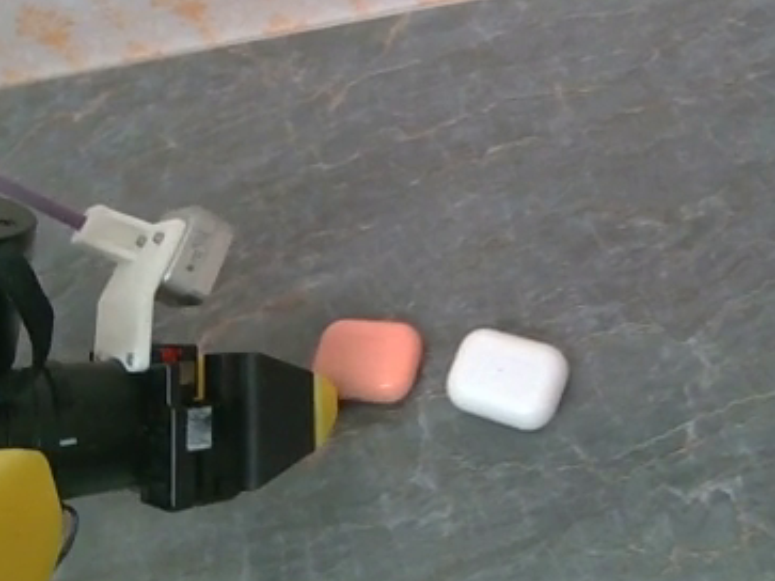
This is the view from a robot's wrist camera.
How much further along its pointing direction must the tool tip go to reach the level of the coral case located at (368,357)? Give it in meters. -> That'd be 0.292 m.
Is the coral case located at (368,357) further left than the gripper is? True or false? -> true
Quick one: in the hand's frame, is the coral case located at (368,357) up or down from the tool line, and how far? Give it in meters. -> You'd move 0.212 m down.
